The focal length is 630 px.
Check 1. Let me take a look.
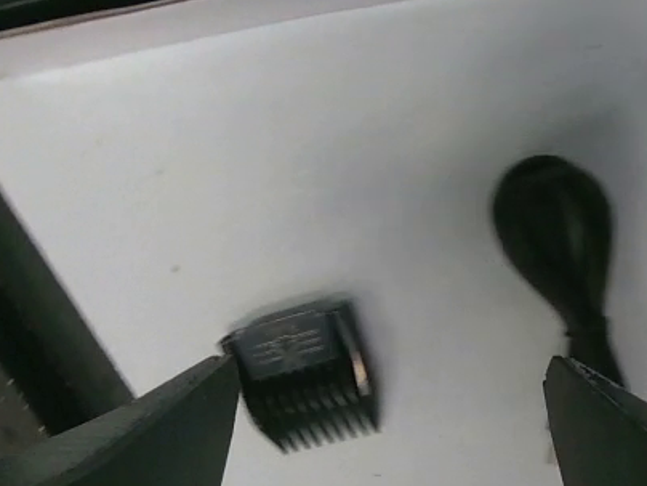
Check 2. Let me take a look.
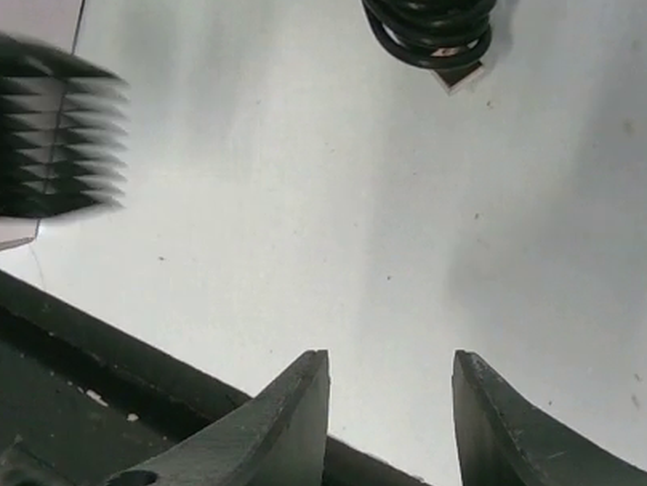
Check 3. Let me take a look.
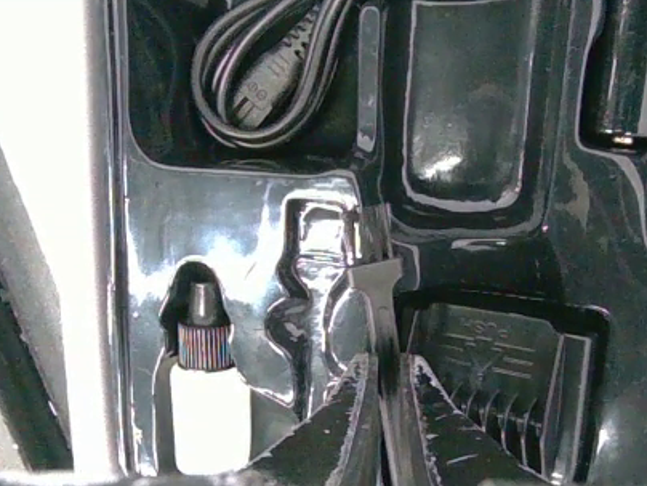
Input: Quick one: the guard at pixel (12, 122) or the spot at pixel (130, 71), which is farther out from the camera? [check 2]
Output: the spot at pixel (130, 71)
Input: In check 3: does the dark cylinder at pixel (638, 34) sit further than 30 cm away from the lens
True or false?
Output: false
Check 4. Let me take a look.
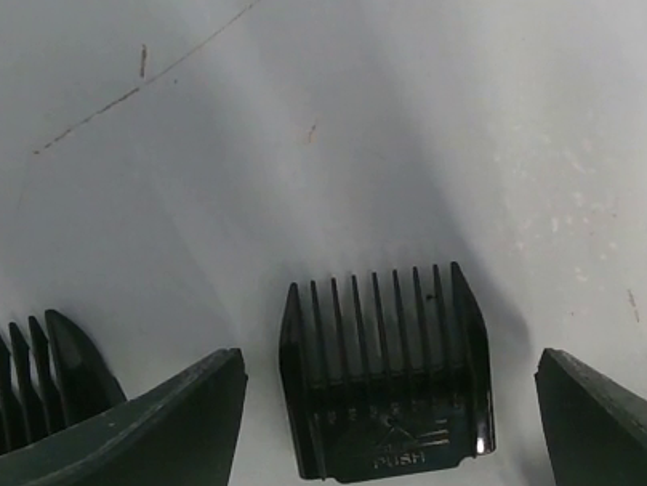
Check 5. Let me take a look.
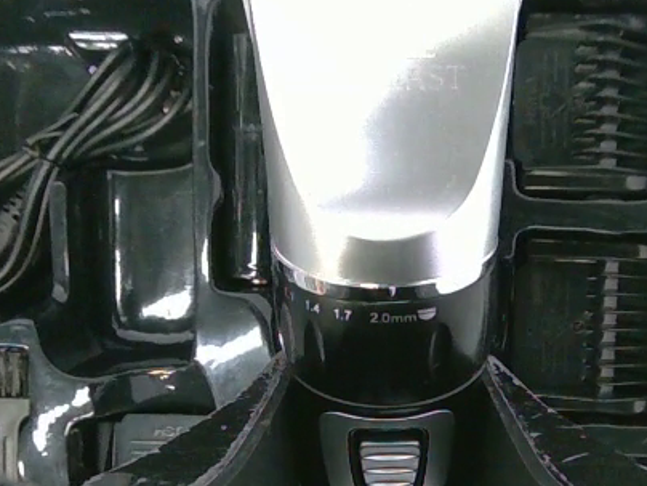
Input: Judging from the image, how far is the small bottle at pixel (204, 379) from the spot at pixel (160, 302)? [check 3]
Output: 2.3 cm
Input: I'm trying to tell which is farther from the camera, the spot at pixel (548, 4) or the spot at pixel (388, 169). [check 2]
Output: the spot at pixel (388, 169)
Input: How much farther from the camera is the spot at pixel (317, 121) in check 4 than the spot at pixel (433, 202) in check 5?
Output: 4.9 cm
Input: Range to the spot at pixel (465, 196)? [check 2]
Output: 18.9 cm
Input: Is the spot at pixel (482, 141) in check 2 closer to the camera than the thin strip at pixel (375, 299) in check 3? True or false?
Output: false
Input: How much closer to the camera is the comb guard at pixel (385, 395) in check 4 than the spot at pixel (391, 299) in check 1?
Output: 6.9 cm
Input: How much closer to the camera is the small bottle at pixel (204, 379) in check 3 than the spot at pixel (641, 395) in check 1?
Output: 3.9 cm
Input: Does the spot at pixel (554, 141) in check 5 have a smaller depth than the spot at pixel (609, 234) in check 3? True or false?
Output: false
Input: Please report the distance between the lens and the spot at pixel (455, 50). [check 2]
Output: 16.4 cm
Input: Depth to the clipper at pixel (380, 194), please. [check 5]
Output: 9.7 cm
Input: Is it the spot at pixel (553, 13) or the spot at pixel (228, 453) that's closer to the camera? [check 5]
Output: the spot at pixel (228, 453)
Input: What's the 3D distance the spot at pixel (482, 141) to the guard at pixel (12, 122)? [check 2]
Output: 12.3 cm
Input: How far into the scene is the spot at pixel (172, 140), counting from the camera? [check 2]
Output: 25.5 cm
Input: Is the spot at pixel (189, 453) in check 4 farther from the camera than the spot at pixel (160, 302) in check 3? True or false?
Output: false
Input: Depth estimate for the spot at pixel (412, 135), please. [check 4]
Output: 14.5 cm
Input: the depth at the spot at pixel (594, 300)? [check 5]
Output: 16.6 cm
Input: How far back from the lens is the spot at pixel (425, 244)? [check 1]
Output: 21.2 cm
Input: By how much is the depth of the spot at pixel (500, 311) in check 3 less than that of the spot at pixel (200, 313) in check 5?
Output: 3.1 cm
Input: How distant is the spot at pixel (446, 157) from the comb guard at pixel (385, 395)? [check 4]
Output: 5.8 cm
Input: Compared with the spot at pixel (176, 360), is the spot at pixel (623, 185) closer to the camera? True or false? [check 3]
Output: true
